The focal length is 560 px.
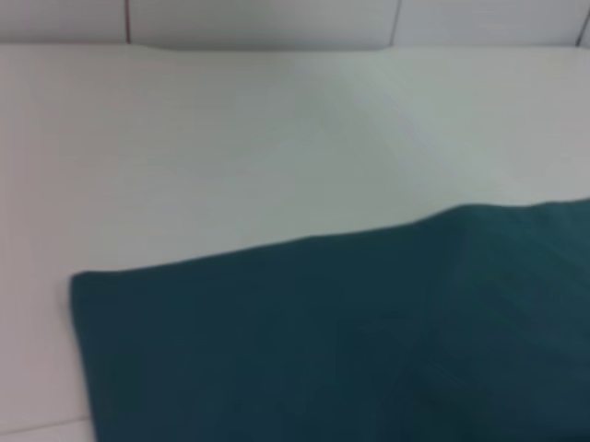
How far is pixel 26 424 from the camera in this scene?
0.913ft

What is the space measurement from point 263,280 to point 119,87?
34.5 cm

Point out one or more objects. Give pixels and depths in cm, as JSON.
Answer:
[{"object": "shirt", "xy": [369, 341], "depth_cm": 34.7}]

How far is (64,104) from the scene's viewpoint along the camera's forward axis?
1.872 feet

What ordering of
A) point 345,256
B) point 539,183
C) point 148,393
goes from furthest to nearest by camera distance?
point 539,183 → point 345,256 → point 148,393

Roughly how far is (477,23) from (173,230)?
66.6 centimetres

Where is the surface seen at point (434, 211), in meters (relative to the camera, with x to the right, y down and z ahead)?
(0.124, -0.011, 0.477)

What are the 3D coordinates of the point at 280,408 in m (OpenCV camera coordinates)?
(-0.004, 0.098, 0.300)

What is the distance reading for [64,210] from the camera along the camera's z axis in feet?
1.393

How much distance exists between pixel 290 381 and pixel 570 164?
1.362 ft

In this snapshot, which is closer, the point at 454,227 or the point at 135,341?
the point at 135,341

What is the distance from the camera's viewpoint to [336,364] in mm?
329

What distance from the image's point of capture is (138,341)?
0.328 metres

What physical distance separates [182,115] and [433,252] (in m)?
0.298

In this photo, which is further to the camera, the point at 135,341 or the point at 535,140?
the point at 535,140

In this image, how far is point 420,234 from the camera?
44.9 cm

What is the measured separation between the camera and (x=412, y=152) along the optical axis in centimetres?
56.4

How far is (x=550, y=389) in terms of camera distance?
33.2 cm
